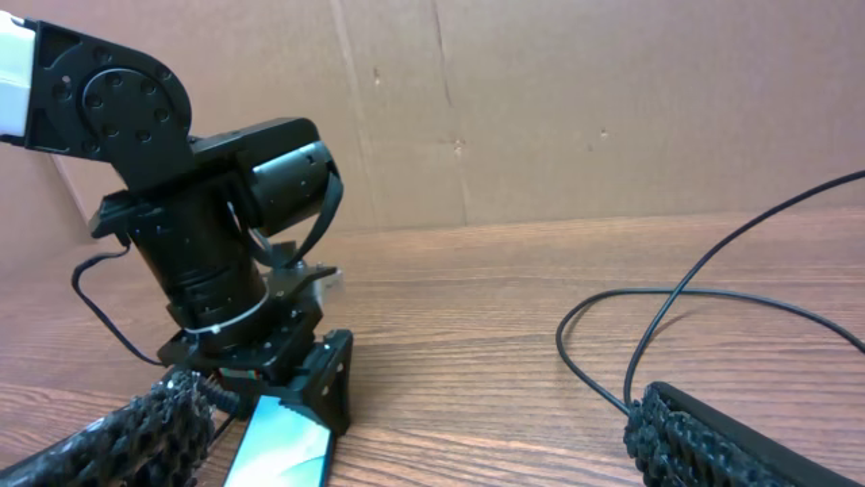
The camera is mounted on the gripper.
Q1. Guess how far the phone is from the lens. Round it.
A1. 29cm

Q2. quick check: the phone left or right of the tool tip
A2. Left

